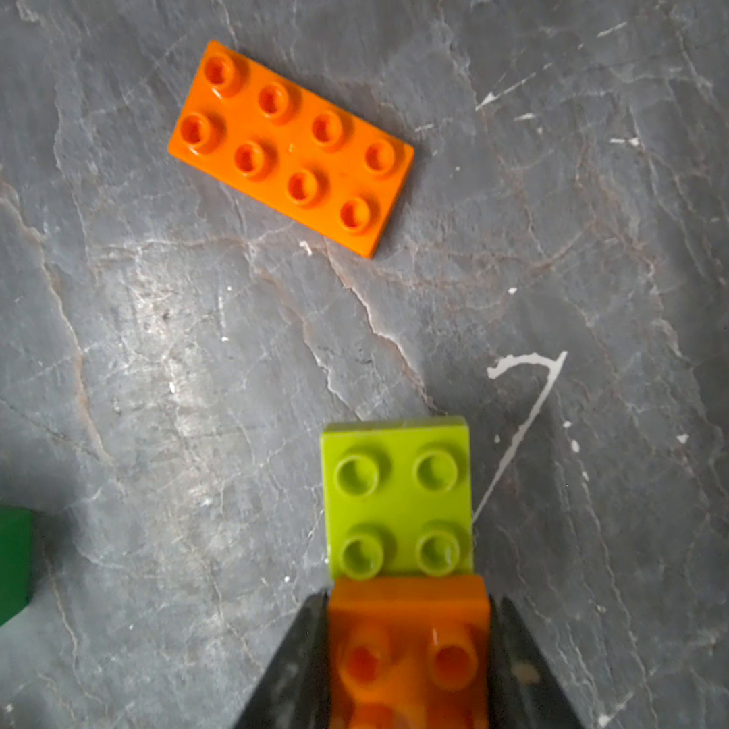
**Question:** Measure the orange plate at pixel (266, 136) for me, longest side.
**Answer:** I'd guess 6.3 cm.

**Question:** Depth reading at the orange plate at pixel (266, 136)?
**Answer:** Maybe 12.6 cm.

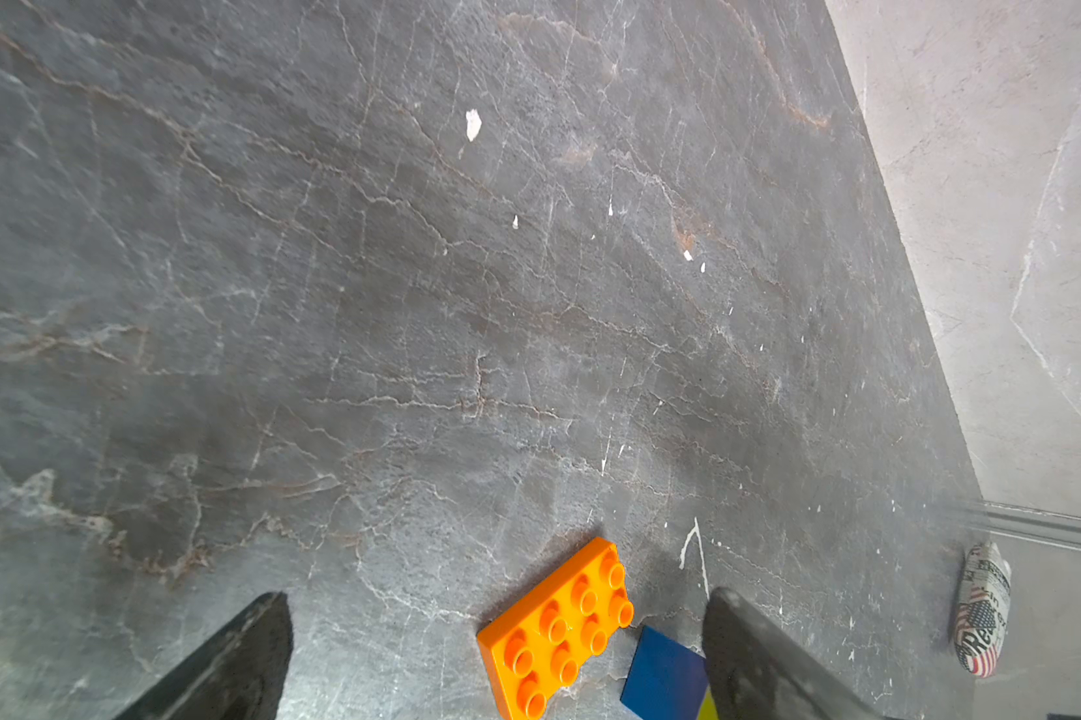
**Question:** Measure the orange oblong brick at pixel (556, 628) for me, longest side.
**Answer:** I'd guess 6.1 cm.

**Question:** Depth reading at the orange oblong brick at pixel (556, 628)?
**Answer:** Maybe 15.6 cm.

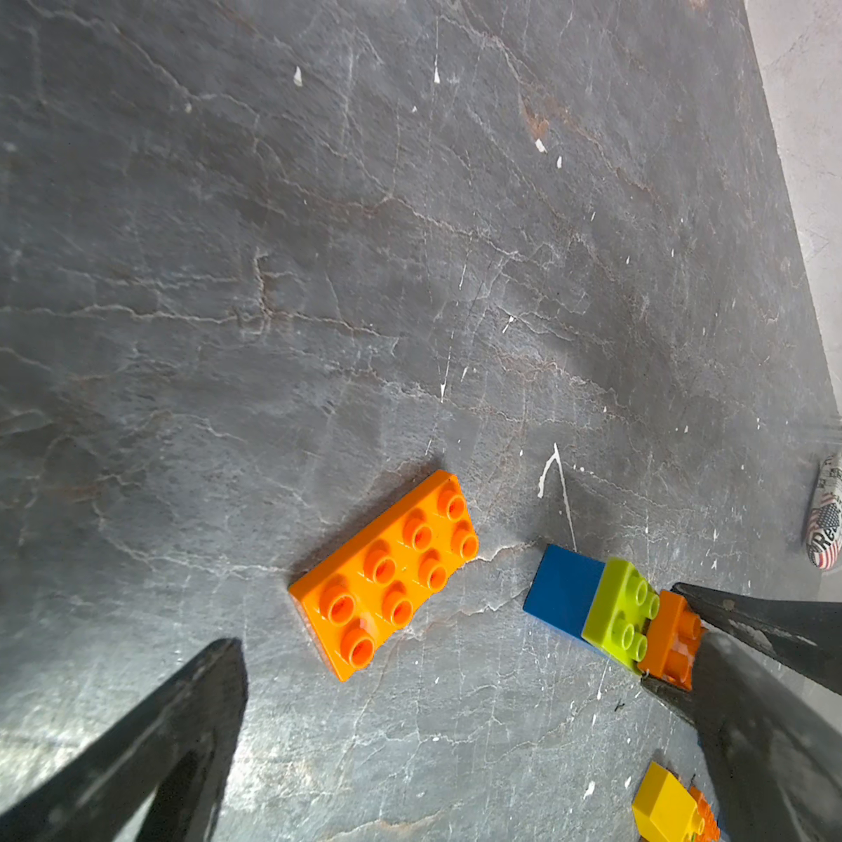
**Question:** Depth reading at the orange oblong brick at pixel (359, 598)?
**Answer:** Maybe 14.5 cm.

